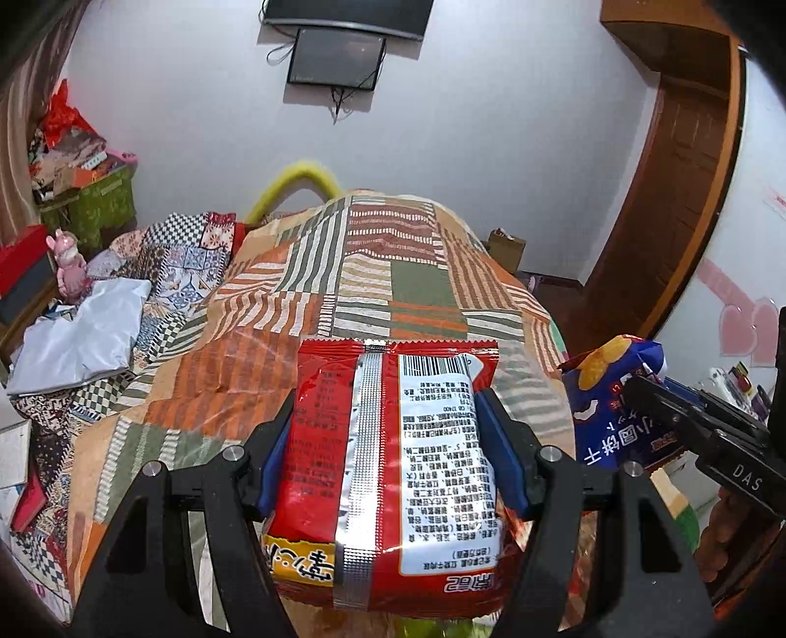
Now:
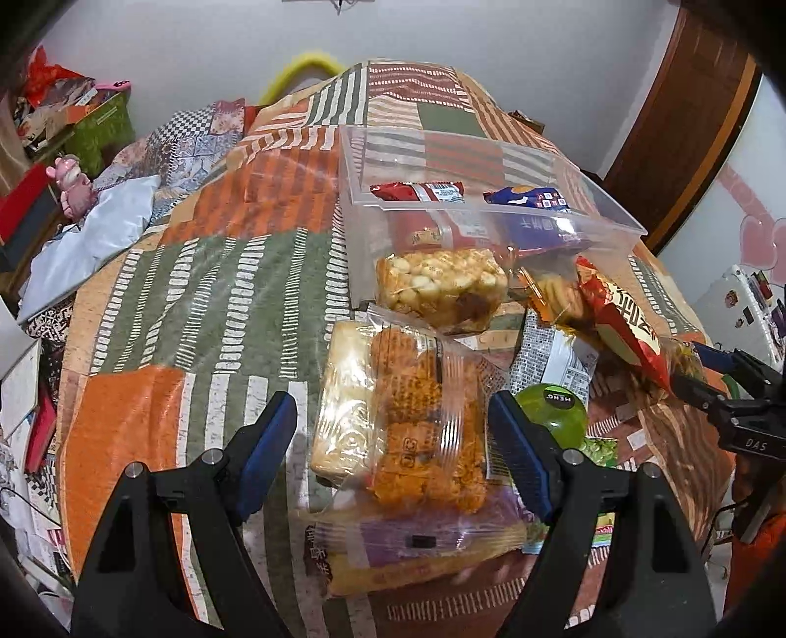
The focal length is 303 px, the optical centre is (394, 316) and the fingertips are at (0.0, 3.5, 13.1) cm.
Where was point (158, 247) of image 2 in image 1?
[144, 422]
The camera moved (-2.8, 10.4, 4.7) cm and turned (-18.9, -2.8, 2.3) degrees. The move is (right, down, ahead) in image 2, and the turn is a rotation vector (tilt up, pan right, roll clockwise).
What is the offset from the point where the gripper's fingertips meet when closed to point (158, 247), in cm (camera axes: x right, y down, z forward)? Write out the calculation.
Match in image 1: (144, 422)
Lens distortion: too large to triangulate
Estimated depth ≈ 20.7 cm
Right of the camera ≈ -21.4 cm
Down from the camera ≈ -6.3 cm
From the fingertips = (right, down, depth) - fingertips = (-21.4, -6.3, 20.7) - (0.0, 3.5, 13.1) = (-21.4, -9.8, 7.6) cm
Between the fingers? no
